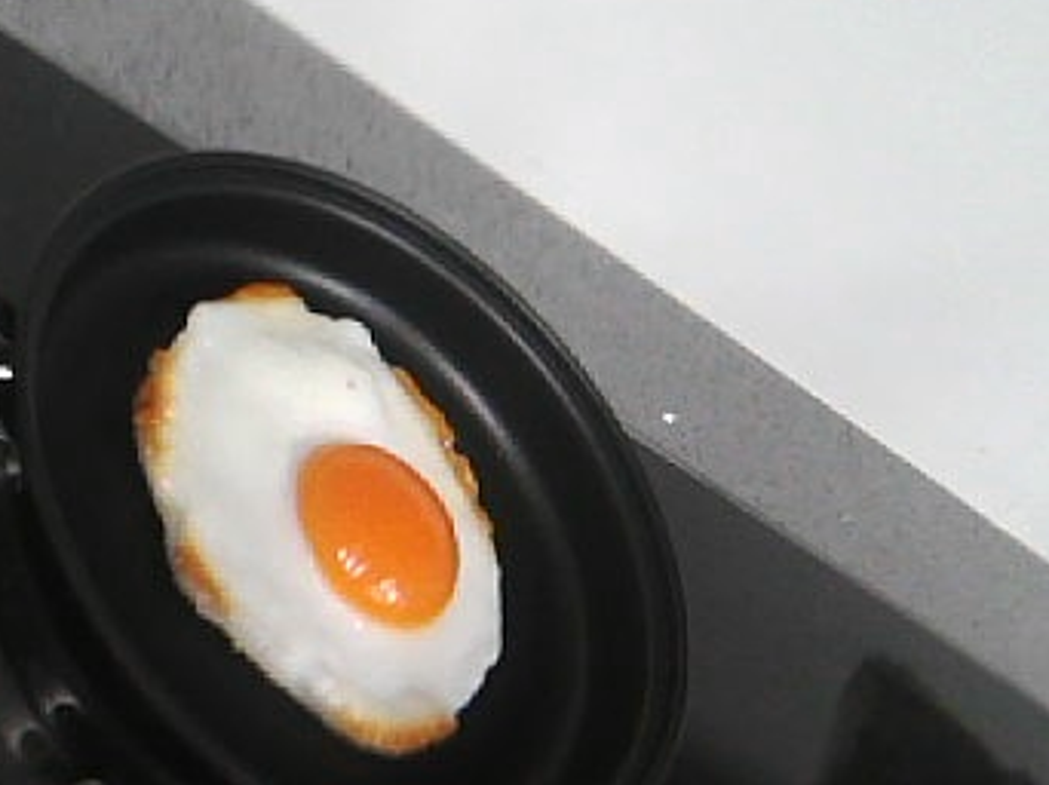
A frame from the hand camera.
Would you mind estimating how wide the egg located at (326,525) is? About 3.8 in.
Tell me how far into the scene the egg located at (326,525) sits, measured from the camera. About 12.1 in.
